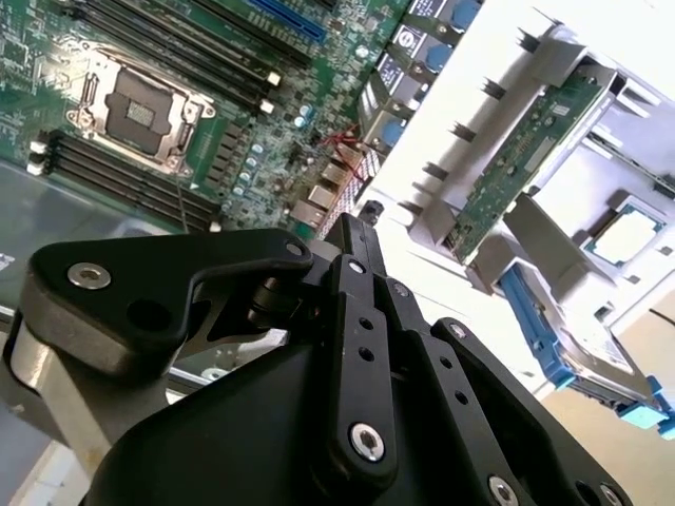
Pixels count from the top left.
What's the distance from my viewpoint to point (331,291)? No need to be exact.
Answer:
10 cm
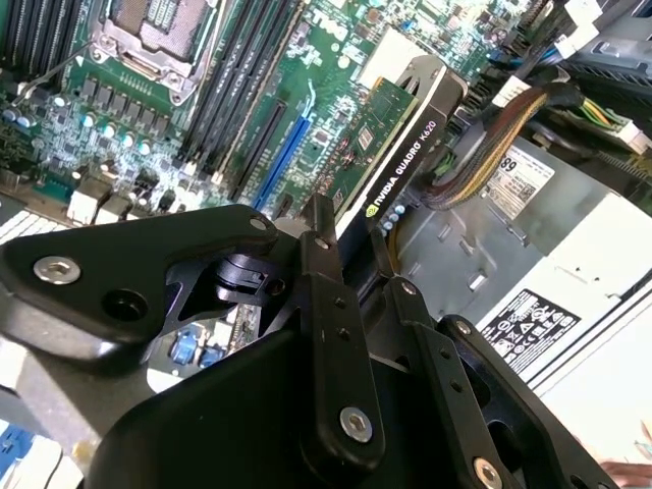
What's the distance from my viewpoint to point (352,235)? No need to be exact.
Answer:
14 cm
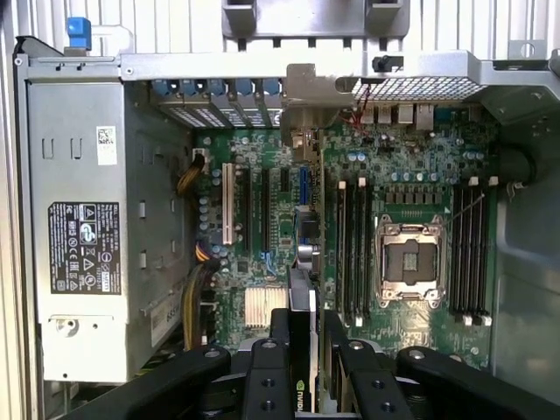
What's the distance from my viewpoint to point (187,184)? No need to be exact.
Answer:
31 cm
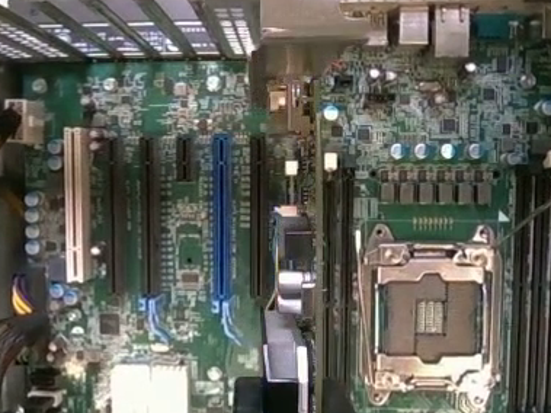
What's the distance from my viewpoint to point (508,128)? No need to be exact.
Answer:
32 cm
